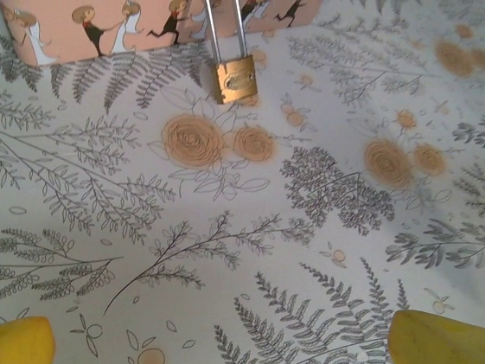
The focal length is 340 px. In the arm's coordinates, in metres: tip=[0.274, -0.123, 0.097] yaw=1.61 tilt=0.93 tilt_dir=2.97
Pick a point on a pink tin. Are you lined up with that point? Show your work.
Pink tin: at (107, 26)
Going straight down, the gripper lands at: (175, 348)
Offset right in the image ≈ -0.054 m
Offset up in the image ≈ 0.178 m
Image right, in the arm's axes = (cos(yaw), sin(yaw)) = (cos(1.61), sin(1.61)) = (-0.039, 0.999)
Image up, in the arm's axes = (-sin(yaw), cos(yaw)) = (-0.999, -0.039)
Move = offset right · image right + offset up · image up = -0.054 · (-0.039, 0.999) + 0.178 · (-0.999, -0.039) = (-0.176, -0.061) m
Goal = tip + move = (0.274, -0.123) + (-0.176, -0.061) = (0.098, -0.184) m
Distance to move = √((-0.176)² + (-0.061)²) = 0.186 m
Lined up (within 0.02 m)? 0.186 ≥ 0.02, so no
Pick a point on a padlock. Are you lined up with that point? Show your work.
Padlock: at (238, 79)
Going straight down, the gripper lands at: (175, 348)
Offset right in the image ≈ 0.031 m
Offset up in the image ≈ 0.163 m
Image right, in the arm's axes = (cos(yaw), sin(yaw)) = (cos(1.61), sin(1.61)) = (-0.039, 0.999)
Image up, in the arm's axes = (-sin(yaw), cos(yaw)) = (-0.999, -0.039)
Move = offset right · image right + offset up · image up = 0.031 · (-0.039, 0.999) + 0.163 · (-0.999, -0.039) = (-0.164, 0.025) m
Goal = tip + move = (0.274, -0.123) + (-0.164, 0.025) = (0.110, -0.098) m
Distance to move = √((-0.164)² + 0.025²) = 0.166 m
Lined up (within 0.02 m)? 0.166 ≥ 0.02, so no
